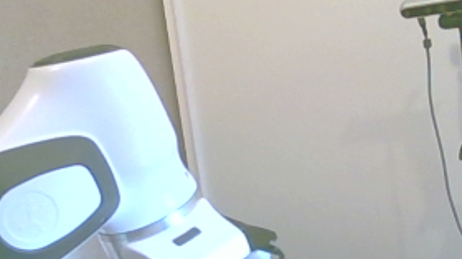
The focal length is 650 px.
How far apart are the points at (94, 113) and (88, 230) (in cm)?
7.9
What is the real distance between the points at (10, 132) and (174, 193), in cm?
12.2
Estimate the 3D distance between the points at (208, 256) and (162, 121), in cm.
10.4
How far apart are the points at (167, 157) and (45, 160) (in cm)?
9.5
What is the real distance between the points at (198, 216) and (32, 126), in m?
0.138
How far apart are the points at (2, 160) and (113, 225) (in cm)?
10.0
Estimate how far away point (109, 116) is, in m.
0.444
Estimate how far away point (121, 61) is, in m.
0.451
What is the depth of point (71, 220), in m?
0.424
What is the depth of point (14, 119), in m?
0.429
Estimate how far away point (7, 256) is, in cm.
41.3
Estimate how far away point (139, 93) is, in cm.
45.6
